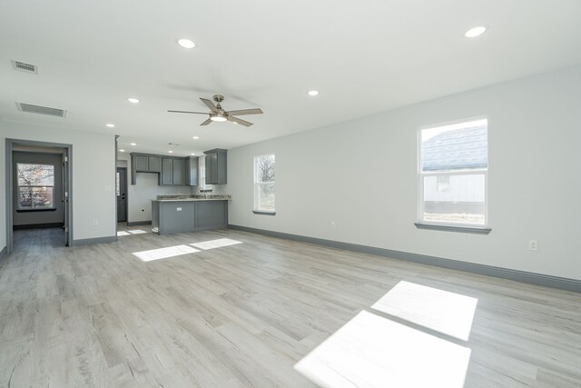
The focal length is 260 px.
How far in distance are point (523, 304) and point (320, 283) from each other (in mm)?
1975

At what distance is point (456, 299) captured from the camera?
2633 millimetres

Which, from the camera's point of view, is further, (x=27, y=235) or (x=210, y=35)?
(x=27, y=235)

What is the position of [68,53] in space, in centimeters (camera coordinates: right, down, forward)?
(-213, -135, 248)

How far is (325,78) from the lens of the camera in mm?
3104

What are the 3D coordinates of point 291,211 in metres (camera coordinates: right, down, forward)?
(0.03, 0.40, 6.04)

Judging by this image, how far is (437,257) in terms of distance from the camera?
3787 millimetres

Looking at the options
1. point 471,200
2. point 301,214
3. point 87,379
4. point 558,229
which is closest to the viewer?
point 87,379

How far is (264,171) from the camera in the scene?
688cm

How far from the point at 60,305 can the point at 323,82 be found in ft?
12.2

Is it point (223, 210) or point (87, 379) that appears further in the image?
point (223, 210)

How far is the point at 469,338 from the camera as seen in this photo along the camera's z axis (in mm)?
1941

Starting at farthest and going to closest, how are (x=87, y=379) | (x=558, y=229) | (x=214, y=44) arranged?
(x=558, y=229)
(x=214, y=44)
(x=87, y=379)

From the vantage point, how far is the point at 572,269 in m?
2.83

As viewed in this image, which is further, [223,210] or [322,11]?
[223,210]

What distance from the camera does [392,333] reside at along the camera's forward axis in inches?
79.3

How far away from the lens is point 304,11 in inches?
77.1

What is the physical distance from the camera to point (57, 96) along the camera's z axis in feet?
11.6

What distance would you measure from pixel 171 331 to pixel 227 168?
632 cm

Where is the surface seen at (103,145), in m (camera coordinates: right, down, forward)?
(-4.10, -1.06, 5.68)

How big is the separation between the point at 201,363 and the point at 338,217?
377 cm

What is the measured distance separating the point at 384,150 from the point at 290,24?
9.31 feet

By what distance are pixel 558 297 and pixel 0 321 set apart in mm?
5269
